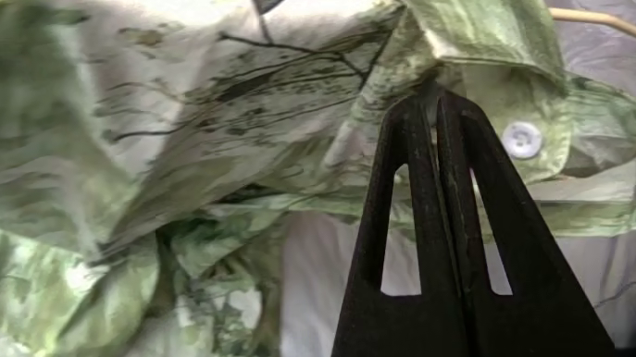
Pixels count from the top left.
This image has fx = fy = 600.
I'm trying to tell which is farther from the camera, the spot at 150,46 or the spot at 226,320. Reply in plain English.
The spot at 226,320 is deeper.
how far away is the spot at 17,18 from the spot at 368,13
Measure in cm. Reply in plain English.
Just about 9.4 centimeters.
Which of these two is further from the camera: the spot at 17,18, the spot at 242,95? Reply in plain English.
My answer is the spot at 242,95.
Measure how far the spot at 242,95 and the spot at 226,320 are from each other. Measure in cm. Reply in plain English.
Estimated: 50.3 centimeters.
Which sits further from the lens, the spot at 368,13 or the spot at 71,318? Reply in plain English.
The spot at 71,318 is deeper.
